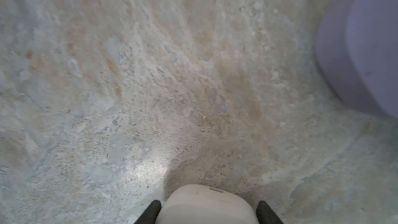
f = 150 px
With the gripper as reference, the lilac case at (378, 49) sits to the right.
